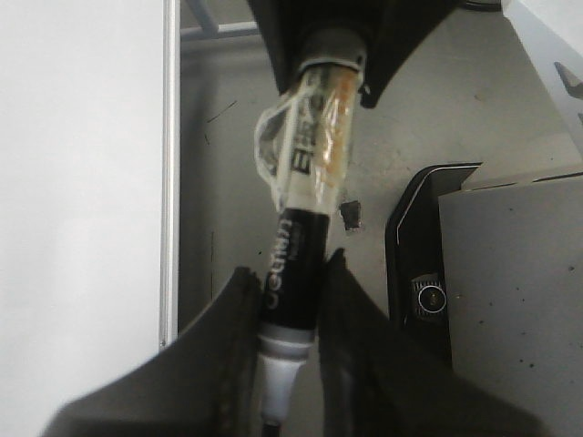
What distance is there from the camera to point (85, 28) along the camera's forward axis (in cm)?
35.3

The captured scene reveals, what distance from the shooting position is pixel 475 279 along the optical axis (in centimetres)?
69.7

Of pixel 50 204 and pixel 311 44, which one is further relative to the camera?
pixel 50 204

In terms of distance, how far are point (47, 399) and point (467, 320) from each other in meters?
0.613

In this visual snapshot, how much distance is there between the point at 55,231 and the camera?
1.036 ft

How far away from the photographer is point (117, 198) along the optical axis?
0.357 m

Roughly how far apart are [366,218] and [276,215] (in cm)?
20.8

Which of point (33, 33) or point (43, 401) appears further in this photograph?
point (33, 33)

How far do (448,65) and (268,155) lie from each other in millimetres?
1070

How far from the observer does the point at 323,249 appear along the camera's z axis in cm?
11.4

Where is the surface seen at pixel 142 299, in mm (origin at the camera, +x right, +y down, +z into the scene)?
(-122, 82, 364)

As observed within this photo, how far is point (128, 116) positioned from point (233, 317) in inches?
12.66

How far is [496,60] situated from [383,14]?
1.113m

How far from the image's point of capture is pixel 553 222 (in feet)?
1.725

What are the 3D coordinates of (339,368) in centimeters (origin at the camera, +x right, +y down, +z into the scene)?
(0.9, 3.4, 8.9)

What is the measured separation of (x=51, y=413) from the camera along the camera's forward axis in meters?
0.300

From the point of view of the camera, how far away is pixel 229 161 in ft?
3.530

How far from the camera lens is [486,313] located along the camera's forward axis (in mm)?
662

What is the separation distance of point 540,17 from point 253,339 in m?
0.344

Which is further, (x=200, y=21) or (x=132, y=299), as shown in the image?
(x=200, y=21)

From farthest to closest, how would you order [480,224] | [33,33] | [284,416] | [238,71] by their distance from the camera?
[238,71]
[480,224]
[33,33]
[284,416]

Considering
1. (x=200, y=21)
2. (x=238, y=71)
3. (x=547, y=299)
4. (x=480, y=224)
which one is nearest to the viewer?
(x=547, y=299)

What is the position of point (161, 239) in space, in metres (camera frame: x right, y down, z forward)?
(-0.112, 0.036, 0.386)
